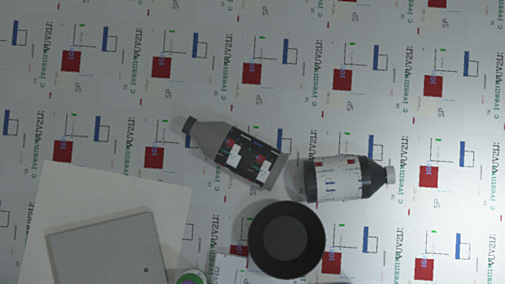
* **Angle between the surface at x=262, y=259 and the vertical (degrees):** 27
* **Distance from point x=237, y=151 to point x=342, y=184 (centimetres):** 17.1
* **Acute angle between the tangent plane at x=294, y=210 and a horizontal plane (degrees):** 63
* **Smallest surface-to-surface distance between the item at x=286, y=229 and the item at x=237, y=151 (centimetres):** 2.0
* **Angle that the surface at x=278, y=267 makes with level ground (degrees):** 63
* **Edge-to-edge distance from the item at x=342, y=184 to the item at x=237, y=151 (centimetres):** 2.4
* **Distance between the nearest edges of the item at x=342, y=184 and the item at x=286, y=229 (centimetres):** 0.7
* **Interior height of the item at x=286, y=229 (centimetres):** 4.8
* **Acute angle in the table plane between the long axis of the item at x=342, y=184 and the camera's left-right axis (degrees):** 5
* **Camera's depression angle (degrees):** 85
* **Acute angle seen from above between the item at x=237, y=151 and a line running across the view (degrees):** 28
